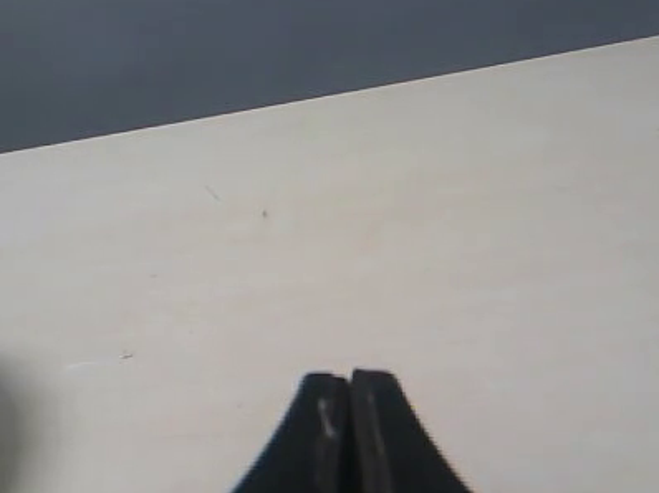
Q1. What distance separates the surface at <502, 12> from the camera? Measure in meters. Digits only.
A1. 0.911

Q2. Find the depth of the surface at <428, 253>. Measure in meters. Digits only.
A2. 0.449

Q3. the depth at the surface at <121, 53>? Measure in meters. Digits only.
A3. 0.916

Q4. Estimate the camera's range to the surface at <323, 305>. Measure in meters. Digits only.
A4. 0.429

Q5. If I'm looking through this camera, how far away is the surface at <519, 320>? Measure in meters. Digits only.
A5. 0.392

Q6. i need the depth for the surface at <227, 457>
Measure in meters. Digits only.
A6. 0.358

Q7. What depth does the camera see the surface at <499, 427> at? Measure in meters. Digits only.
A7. 0.343

